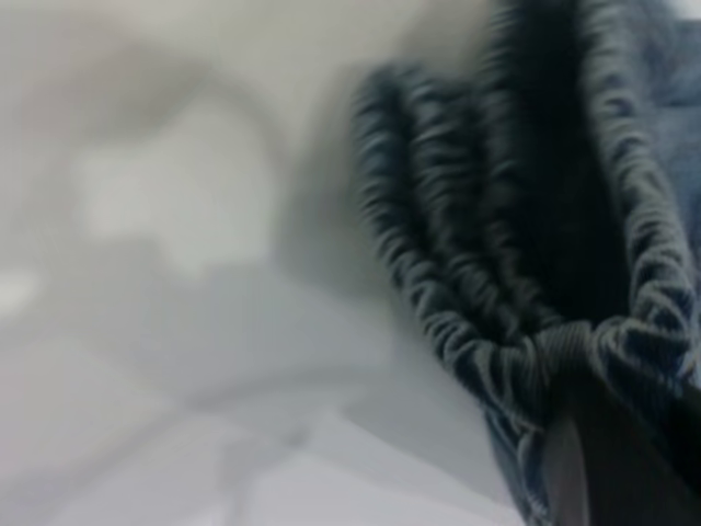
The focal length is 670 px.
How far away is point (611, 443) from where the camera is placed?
0.10 metres

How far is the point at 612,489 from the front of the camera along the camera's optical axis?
0.09 meters

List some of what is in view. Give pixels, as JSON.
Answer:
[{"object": "gathered waistband", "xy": [515, 284]}]

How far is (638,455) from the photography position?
99 mm

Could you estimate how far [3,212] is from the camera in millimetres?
216

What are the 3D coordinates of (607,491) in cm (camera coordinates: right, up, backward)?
(3.3, -2.9, -8.9)

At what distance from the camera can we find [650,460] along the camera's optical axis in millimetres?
98

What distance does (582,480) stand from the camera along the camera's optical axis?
9.4 cm

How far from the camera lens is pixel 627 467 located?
0.10 meters

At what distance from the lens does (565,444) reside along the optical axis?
0.11 meters

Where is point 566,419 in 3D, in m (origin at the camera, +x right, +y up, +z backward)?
(0.034, -0.024, -0.111)
